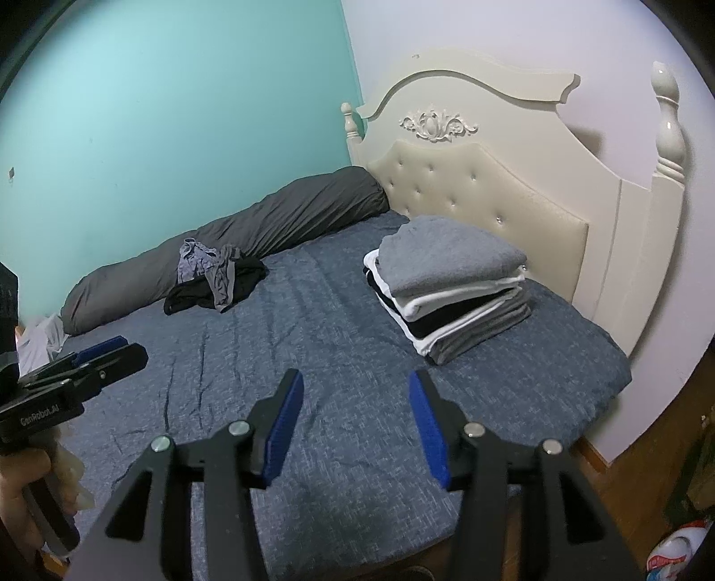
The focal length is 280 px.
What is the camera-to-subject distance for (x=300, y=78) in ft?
3.391

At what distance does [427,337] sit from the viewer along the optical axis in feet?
1.579

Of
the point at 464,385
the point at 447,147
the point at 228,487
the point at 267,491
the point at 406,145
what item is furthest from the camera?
the point at 406,145

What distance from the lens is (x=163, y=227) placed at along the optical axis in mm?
1152

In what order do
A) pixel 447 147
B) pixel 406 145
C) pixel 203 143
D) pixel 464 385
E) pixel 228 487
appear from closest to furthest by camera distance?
pixel 228 487
pixel 464 385
pixel 447 147
pixel 406 145
pixel 203 143

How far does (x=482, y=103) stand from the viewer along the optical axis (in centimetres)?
48.3

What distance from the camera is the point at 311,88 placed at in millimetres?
1081

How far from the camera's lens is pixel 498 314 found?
0.486 m

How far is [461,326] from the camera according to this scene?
472mm

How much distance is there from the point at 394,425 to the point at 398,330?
9.50 inches

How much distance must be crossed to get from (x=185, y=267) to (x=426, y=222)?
3.198 ft

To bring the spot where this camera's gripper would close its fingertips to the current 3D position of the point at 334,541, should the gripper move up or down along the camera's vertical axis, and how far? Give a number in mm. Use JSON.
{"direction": "down", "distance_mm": 287}

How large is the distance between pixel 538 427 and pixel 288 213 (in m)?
1.114

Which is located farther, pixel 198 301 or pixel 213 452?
pixel 198 301

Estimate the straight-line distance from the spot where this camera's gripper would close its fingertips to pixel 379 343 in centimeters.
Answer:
47.3

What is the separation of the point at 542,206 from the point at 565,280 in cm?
17.5

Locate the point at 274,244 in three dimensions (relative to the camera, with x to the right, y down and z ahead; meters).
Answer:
(-0.339, -0.258, 1.097)

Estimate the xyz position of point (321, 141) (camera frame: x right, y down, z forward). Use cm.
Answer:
(-18.1, -87.0, 126.3)

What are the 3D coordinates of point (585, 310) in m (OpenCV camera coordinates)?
(0.526, 0.010, 0.468)

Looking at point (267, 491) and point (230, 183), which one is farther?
point (230, 183)

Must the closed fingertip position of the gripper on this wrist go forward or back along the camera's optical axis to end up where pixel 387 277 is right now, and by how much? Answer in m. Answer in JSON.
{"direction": "forward", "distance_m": 0.332}

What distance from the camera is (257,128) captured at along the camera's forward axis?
1.111 metres

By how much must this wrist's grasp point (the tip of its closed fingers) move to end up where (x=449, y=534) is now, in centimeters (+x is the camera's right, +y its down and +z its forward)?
(12.6, 27.5, 13.3)

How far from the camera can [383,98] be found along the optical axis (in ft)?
2.712

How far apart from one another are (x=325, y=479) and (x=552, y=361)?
1.477 ft

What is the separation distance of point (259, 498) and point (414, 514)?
24.8 cm

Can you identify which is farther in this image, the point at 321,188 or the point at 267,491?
the point at 321,188
